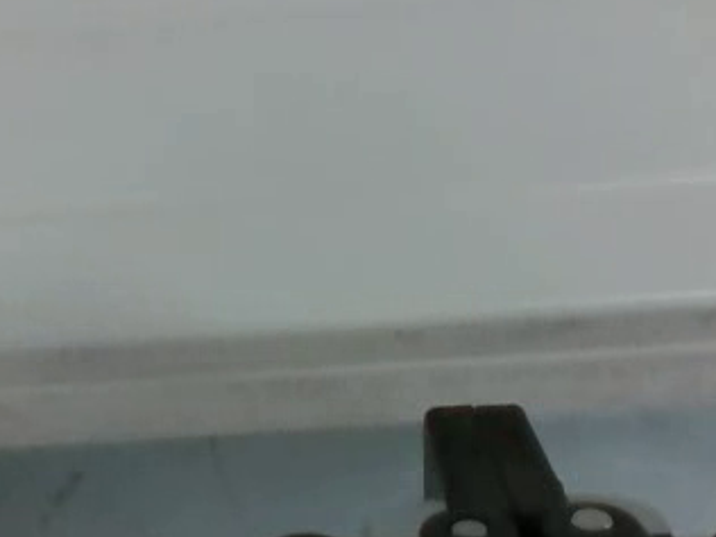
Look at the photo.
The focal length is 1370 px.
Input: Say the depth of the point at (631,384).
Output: About 8.9 inches.
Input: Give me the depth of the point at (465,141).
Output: About 8.7 inches.
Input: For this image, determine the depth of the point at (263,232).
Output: About 8.4 inches.
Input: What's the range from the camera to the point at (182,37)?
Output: About 9.0 inches.
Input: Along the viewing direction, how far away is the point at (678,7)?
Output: About 9.1 inches.
